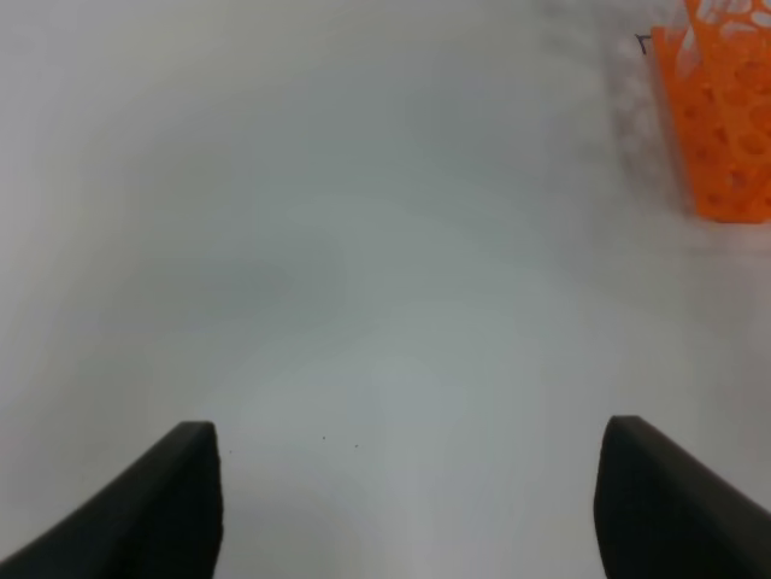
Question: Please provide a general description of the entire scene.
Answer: The photograph shows a mostly empty, plain, pale surface with a few tiny dark specks. A perforated object is partly visible at the upper right edge. Two dark gripper fingers extend into view from the lower left and lower right corners.

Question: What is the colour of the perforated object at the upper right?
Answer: Orange

Question: How deep is the spot at pixel (723, 121) relative to the fingertips, in the gripper's pointing direction, in cm?
Answer: 32

Question: How much left-right adjustment before the fingers are lined up with the spot at pixel (723, 121), in cm? Use signs: + is right.
Answer: +19

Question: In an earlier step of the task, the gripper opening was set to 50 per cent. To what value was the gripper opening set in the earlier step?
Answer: 50 per cent

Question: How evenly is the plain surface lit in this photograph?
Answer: Fairly evenly, with soft shadows

